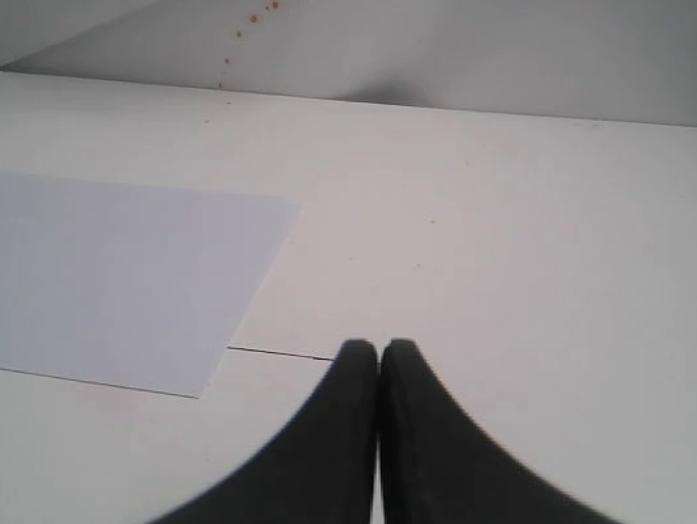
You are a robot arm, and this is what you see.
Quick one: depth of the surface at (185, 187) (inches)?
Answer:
Somewhere near 21.2 in.
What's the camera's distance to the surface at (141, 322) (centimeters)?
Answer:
Somewhere near 40.0 cm.
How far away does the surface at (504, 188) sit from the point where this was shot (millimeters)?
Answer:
Looks like 546 mm.
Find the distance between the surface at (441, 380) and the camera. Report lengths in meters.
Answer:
Maybe 0.364 m.
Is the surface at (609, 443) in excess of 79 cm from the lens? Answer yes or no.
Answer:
No
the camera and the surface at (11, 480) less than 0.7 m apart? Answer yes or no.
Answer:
Yes
